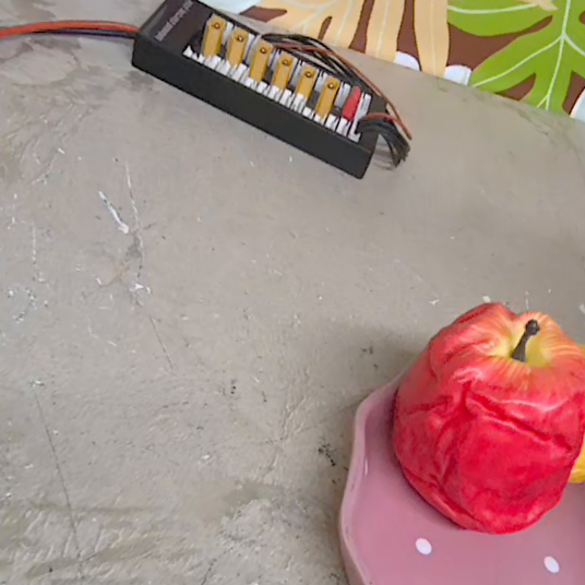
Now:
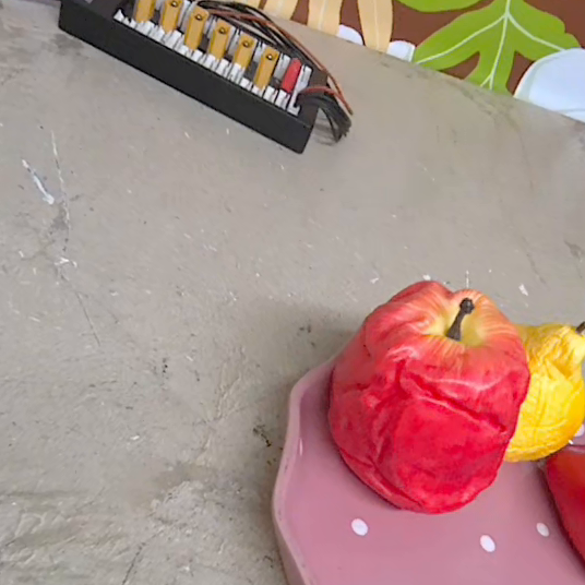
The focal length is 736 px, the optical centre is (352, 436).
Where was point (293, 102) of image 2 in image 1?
[353, 129]
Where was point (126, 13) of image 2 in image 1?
[194, 49]
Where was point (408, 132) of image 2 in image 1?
[466, 155]
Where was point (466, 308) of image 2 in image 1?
[531, 329]
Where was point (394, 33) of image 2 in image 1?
[451, 58]
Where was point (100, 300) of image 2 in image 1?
[172, 324]
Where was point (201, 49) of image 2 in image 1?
[265, 81]
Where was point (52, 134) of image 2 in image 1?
[127, 166]
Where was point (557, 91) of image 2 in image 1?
out of view
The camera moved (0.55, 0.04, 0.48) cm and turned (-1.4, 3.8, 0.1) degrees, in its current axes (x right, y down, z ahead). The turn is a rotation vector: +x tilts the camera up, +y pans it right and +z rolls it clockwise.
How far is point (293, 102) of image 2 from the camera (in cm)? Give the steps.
In image 1: (353, 129)
Lens distortion: small, but non-square pixels can throw off triangulation
Estimated depth ≈ 40.8 cm
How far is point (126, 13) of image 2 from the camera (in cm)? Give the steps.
In image 1: (194, 49)
Lens distortion: small, but non-square pixels can throw off triangulation
Estimated depth ≈ 38.6 cm
